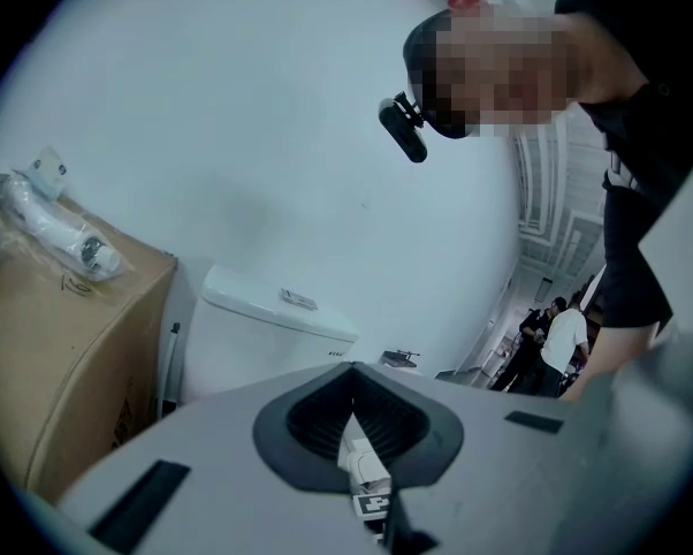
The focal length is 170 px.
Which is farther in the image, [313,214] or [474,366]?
[474,366]

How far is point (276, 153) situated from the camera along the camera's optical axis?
0.373 meters

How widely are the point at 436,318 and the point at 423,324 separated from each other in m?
0.162

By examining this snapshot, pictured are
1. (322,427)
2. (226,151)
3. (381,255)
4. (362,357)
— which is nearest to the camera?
(322,427)

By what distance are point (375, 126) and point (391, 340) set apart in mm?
964

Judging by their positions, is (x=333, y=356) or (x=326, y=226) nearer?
(x=333, y=356)

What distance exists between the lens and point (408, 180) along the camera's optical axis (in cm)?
60.2

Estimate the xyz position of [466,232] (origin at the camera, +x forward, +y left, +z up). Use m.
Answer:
(0.963, -0.767, 0.293)

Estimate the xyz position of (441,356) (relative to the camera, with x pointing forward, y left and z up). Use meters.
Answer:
(1.494, -0.932, -0.775)

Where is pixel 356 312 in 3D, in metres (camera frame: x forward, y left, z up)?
(0.692, -0.040, -0.142)

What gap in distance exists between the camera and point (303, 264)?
1.686 ft

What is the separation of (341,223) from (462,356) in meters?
2.577

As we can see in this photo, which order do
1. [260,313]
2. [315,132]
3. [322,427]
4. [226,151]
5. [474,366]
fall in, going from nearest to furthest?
[322,427], [260,313], [226,151], [315,132], [474,366]

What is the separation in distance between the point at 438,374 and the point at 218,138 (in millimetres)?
2432

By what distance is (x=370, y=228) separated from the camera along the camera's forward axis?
1.939 ft

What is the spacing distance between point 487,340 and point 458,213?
130.65 inches

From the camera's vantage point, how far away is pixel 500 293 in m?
2.140

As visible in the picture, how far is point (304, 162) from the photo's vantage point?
0.415m

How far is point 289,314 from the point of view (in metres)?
0.313

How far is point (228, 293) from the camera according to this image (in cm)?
24.8

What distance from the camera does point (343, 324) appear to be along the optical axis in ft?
1.389

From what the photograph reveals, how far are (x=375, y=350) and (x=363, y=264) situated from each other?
0.497m

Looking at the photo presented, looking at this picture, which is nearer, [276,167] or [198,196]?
[198,196]
